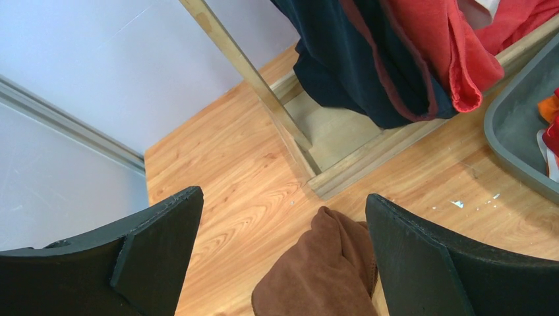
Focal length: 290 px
**Question:** In which direction and by how much should the end effector translate sideways to align with the grey tray located at (513, 123)? Give it in inches.
**Answer:** right: 12 inches

**Question:** What is the forward (approach-axis) distance from the jaw tips to the grey tray located at (513, 123)? Give it in inches.
**Answer:** 8 inches

**Question:** The cloth located at (319, 282): still ahead of the fingertips after they advance 1.7 inches in the direction they face? (Y/N)
**Answer:** N

**Question:** Relative to my gripper, is the cloth located at (319, 282) on the left or the right?
**Answer:** right

